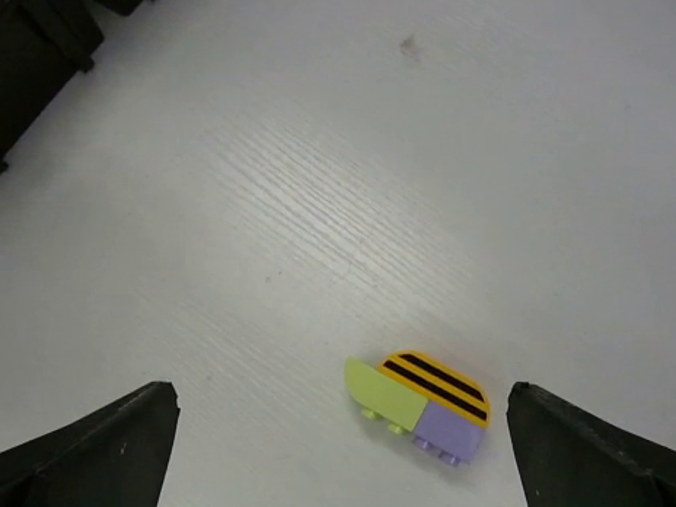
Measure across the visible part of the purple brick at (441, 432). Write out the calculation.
True span ≈ 3.1 cm
Opposite edges: (420, 421), (475, 451)
Span in pixels = sqrt((475 - 420)^2 + (451 - 421)^2) = 63 px
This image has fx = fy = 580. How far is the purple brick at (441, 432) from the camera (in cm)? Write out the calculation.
Depth = focal length * true span / span in pixels = 580 * 3.1 / 63 = 28.5 cm
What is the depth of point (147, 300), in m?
0.347
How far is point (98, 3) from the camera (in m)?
0.390
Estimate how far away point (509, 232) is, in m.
0.337
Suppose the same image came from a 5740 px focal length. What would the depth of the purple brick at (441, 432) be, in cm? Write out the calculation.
Depth = focal length * true span / span in pixels = 5740 * 3.1 / 63 = 282.4 cm
